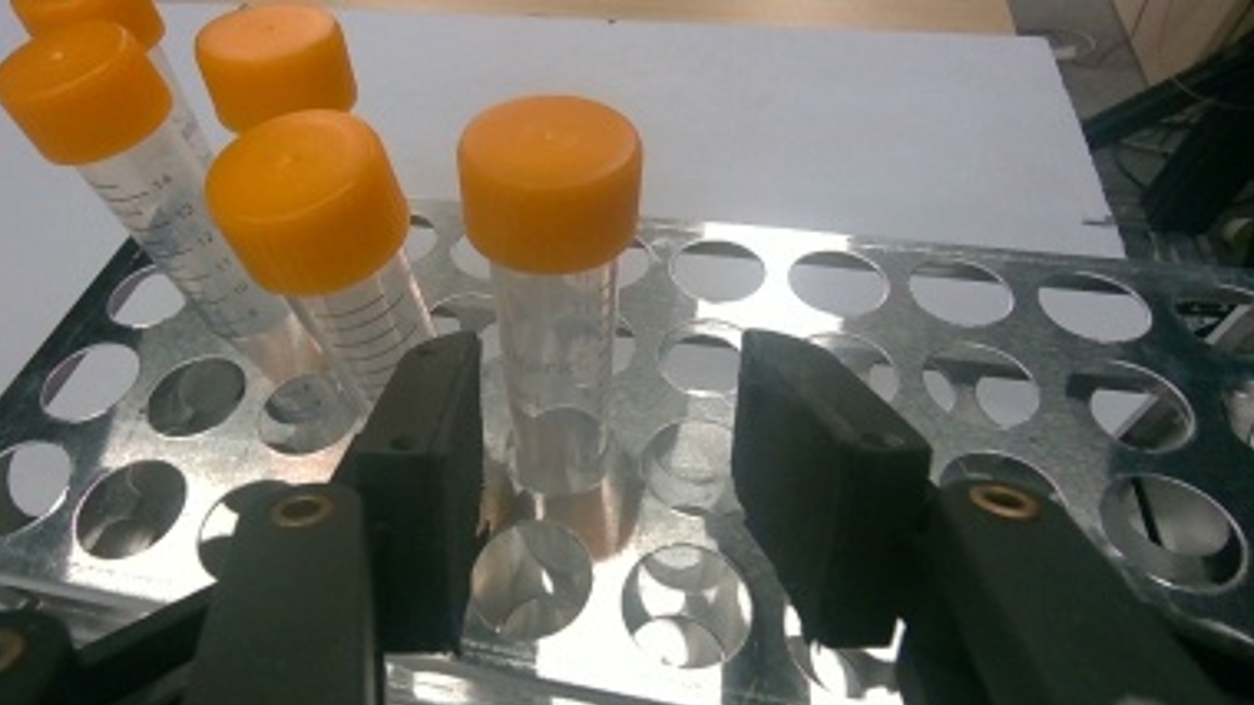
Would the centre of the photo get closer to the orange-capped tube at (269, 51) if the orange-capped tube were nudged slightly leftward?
no
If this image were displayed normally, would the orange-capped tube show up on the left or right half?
left
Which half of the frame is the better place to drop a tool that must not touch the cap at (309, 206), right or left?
right
